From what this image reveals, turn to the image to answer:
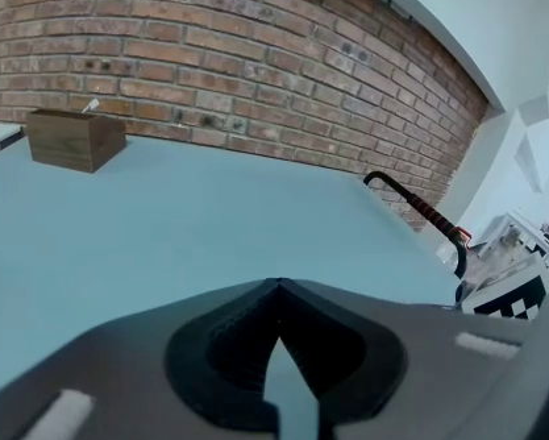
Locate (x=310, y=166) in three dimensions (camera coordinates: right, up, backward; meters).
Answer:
(0.132, 0.194, -0.703)

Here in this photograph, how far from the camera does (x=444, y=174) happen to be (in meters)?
0.976

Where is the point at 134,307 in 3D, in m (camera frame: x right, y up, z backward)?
(-0.158, -0.107, -0.199)

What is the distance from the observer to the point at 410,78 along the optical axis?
56.0 cm

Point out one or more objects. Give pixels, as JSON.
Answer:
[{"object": "brown wooden box", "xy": [71, 137]}]

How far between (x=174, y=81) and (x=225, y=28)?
209mm

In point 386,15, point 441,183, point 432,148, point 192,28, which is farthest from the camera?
point 441,183

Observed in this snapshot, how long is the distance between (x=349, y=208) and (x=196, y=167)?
42.0cm

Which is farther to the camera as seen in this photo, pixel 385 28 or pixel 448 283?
pixel 385 28

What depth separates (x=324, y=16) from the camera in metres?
0.388

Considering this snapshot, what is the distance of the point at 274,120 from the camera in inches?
22.84

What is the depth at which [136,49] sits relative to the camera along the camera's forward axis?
1.145 feet

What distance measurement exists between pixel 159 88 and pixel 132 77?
9.2 cm

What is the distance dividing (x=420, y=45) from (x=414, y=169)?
592 mm

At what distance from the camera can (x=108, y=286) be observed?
201mm

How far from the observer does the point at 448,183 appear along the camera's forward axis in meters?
1.045

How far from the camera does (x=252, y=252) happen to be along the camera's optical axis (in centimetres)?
32.1

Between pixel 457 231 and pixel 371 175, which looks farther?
pixel 371 175
